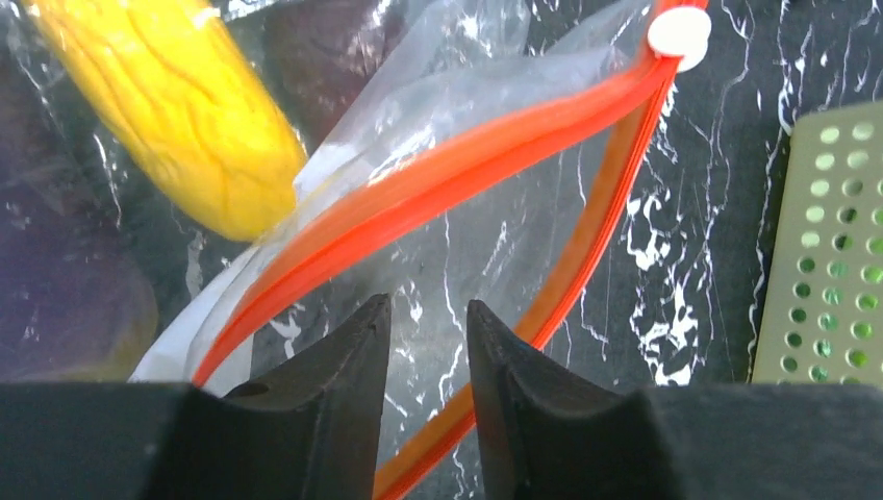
gripper has to go right for the white slider?
A: No
B: Yes
B: Yes
For this image, determine the depth of the white slider.
A: 7.0 cm
B: 11.8 cm
C: 4.2 cm
B: 11.8 cm
